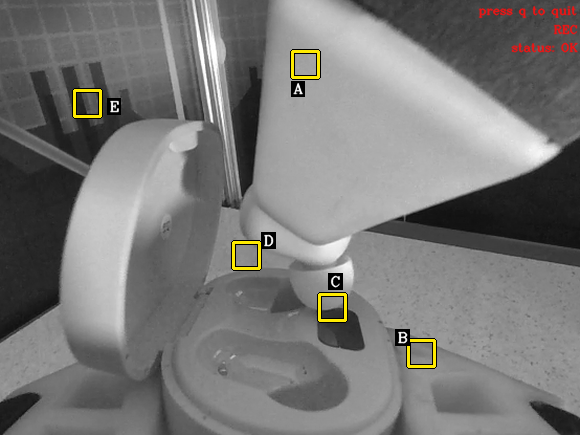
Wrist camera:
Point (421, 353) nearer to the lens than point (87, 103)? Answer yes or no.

yes

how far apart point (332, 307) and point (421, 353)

1.8 cm

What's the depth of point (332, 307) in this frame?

8.1 cm

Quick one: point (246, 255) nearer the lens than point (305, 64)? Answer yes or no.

no

